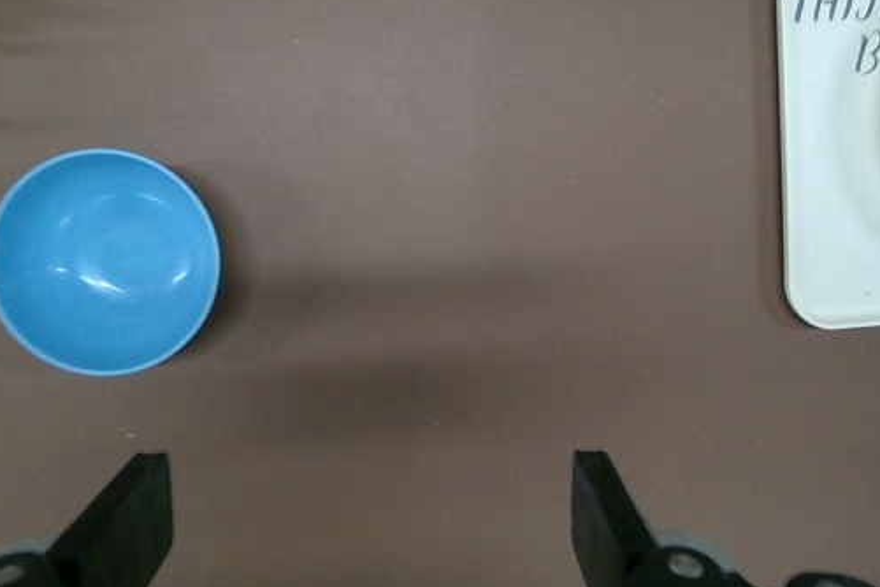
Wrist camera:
The blue bowl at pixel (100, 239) lies roughly 337 millimeters from the fingertips.
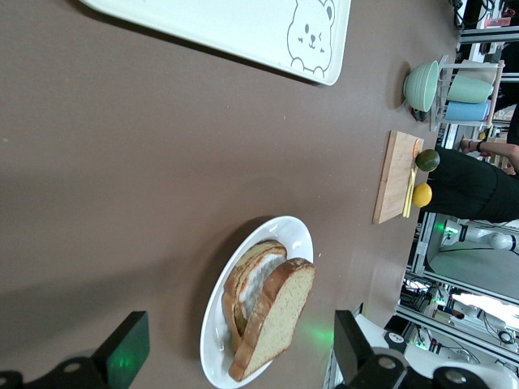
The plate at pixel (287, 230) lies roughly 253 millimeters from the fingertips.
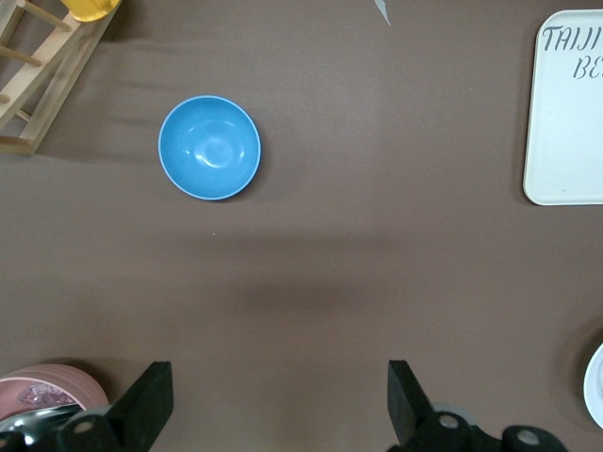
The blue bowl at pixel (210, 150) lies roughly 416 millimeters from the fingertips.
